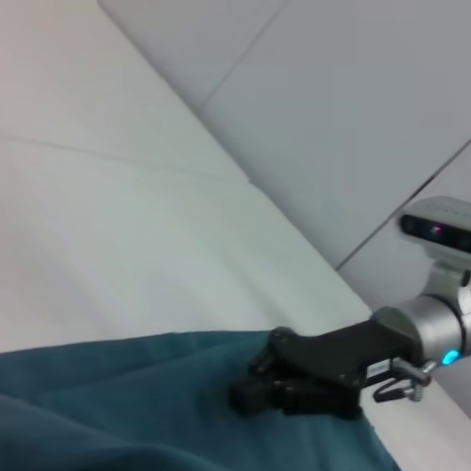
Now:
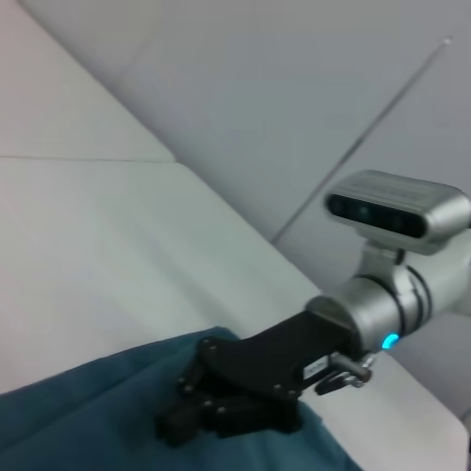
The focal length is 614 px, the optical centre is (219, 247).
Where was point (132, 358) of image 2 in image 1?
[203, 337]
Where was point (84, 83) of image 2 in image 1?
[172, 104]
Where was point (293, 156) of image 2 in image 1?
[363, 187]
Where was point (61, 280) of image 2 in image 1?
[144, 262]
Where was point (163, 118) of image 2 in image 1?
[241, 143]
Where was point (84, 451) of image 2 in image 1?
[158, 401]
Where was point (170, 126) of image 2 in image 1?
[247, 151]
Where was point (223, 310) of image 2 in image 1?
[285, 317]
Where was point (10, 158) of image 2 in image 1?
[107, 155]
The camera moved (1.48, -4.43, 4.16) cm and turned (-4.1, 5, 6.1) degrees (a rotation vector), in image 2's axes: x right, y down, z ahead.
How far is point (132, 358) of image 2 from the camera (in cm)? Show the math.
Same point in image 1: (203, 337)
Lens distortion: small
With the camera's turn undone = (203, 337) rotated by (4.1, -5, -6.1) degrees = (157, 297)
Shift in y = 297 − 358 = -61 px
Pixels from centre = 297 − 247 = 50 px
Depth = (focal length × move down − pixels from centre × move ahead) / shift = (614 × (-4.43) − 50 × 4.16) / (-61) = (-2720.02 − 208) / (-61) = -2928.02 / (-61) = 48.0 cm
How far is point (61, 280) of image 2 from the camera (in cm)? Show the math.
Same point in image 1: (144, 262)
Lens distortion: small
With the camera's turn undone = (144, 262) rotated by (4.1, -5, -6.1) degrees = (89, 229)
Shift in y = 229 − 280 = -51 px
Pixels from centre = 229 − 247 = -18 px
Depth = (focal length × move down − pixels from centre × move ahead) / shift = (614 × (-4.43) − (-18) × 4.16) / (-51) = (-2720.02 − (-74.88)) / (-51) = -2645.14 / (-51) = 51.9 cm
